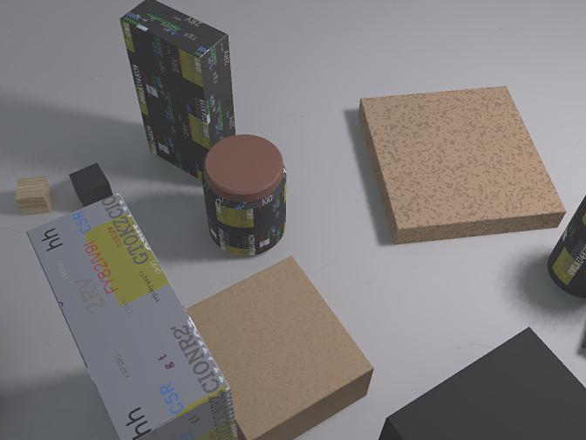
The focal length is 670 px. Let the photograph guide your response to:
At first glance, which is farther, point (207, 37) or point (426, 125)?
point (426, 125)

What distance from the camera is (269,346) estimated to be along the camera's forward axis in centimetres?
55.1

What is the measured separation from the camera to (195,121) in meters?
0.654

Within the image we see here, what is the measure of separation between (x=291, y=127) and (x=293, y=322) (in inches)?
11.49

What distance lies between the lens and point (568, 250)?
0.620 meters

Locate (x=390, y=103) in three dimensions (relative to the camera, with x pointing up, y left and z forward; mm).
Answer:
(134, -112, 768)

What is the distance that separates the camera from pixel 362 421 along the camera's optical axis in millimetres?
575

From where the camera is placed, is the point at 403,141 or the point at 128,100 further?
the point at 128,100

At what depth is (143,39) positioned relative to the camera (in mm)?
611

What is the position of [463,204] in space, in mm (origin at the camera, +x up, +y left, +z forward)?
(16, -174, 682)

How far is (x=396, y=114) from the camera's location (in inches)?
29.79

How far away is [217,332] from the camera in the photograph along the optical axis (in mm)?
558

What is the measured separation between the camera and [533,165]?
28.14 inches

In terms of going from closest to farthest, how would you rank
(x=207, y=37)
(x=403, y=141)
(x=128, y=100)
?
(x=207, y=37)
(x=403, y=141)
(x=128, y=100)

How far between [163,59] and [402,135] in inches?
10.87

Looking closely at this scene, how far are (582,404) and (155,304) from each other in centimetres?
34.9

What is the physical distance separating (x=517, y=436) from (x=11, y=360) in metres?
0.438
